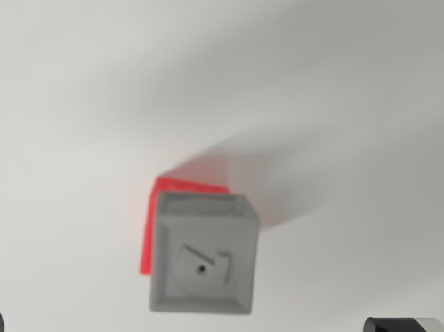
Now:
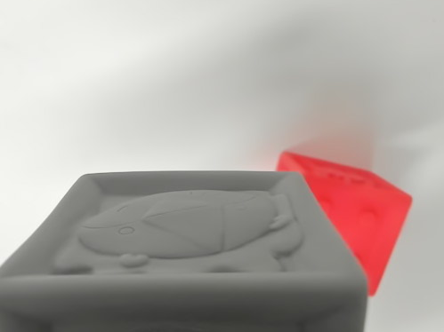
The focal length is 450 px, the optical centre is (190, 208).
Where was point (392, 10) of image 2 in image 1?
[225, 65]
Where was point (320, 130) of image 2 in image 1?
[184, 159]
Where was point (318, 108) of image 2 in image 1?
[179, 142]
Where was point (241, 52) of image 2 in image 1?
[114, 103]
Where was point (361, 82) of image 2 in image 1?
[210, 120]
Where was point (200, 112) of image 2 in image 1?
[88, 149]
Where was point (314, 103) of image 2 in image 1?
[176, 138]
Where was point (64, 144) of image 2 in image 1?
out of view
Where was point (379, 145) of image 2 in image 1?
[231, 168]
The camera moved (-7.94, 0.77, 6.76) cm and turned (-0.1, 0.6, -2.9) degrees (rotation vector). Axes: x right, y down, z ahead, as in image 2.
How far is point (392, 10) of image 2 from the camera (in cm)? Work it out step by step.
Same point in image 1: (225, 65)
Lens distortion: small
Corrected for the turn = (225, 65) rotated by (0.1, -0.6, 2.9) degrees = (227, 66)
Disparity in x = 227 - 392 = -165 px
Pixels from centre = 227 - 190 = 37 px
Depth = (focal length * move right - pixels from centre * move ahead) / disparity = (450 * (-7.94) - 37 * 6.76) / (-165) = (-3573 - 250.12) / (-165) = -3823.12 / (-165) = 23.2 cm
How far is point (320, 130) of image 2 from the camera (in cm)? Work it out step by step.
Same point in image 1: (184, 159)
Lens distortion: small
Corrected for the turn = (184, 159) rotated by (0.1, -0.6, 2.9) degrees = (182, 158)
Disparity in x = 182 - 320 = -138 px
Pixels from centre = 182 - 190 = -8 px
Depth = (focal length * move right - pixels from centre * move ahead) / disparity = (450 * (-7.94) - (-8) * 6.76) / (-138) = (-3573 - (-54.08)) / (-138) = -3518.92 / (-138) = 25.5 cm
